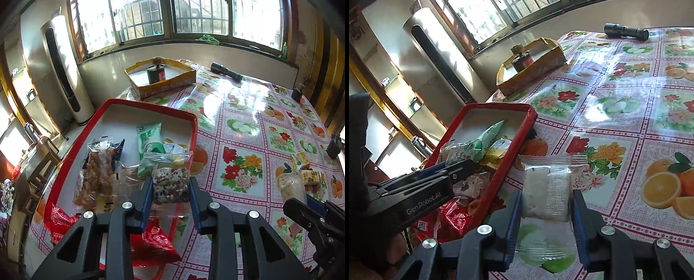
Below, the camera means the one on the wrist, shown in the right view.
Is the separation between the red tray @ (x=513, y=149) and the camera under 21 in?
A. No
B. Yes
B.

Is the separation between point (x=565, y=84) and the camera under 7 in?
A. No
B. Yes
A.

Is the separation between point (x=456, y=244) and the camera under 3.6 in?
A. No
B. Yes
B.

Is the separation between point (x=426, y=19) and the camera under 90 in?
A. Yes
B. No
A.

Is the separation between point (x=572, y=10) and the camera under 31 in?
A. Yes
B. No
B.

Is the separation between point (x=688, y=42) and the camera under 8 in?
A. Yes
B. No
B.

Tell me: point (x=491, y=179) or point (x=429, y=49), which is nearer the camera?
A. point (x=429, y=49)
B. point (x=491, y=179)
B.

